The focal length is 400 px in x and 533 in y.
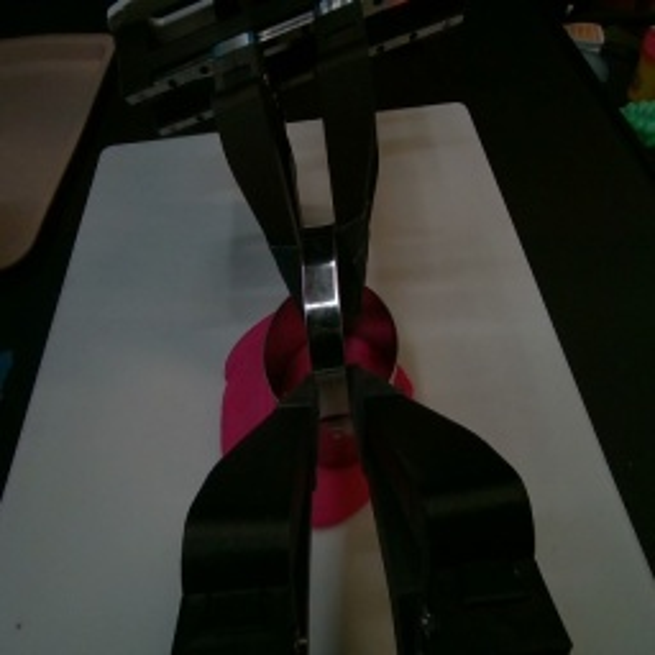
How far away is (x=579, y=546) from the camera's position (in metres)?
0.16

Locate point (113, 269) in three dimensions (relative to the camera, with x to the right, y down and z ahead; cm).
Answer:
(-12.9, -2.7, 24.0)

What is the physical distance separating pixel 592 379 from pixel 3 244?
1.135ft

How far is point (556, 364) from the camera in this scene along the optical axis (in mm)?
196

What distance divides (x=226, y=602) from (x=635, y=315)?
228 mm

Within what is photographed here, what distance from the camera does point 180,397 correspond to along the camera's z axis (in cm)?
20.1

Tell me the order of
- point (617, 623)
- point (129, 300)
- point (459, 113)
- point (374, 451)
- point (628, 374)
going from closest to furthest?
point (374, 451) → point (617, 623) → point (628, 374) → point (129, 300) → point (459, 113)

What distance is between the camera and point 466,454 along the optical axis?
0.08m

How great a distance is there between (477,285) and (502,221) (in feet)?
0.14

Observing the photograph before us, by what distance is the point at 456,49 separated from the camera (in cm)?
33.0

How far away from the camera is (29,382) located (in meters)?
0.21

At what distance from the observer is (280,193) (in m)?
0.16

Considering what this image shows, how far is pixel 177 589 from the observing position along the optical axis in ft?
0.53

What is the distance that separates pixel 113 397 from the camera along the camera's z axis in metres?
0.20

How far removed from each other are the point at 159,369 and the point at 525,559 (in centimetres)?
18.4

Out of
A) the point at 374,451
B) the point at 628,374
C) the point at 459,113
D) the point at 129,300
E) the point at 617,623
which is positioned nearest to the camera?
the point at 374,451

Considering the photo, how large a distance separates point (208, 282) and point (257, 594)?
0.593 feet

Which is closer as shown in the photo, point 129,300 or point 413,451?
point 413,451

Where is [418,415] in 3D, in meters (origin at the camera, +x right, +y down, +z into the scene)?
(0.023, 0.017, 0.103)

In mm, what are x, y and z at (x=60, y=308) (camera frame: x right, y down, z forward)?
(-156, -9, 231)

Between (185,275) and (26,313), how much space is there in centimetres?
9.3

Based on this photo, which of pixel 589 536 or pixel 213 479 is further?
pixel 589 536
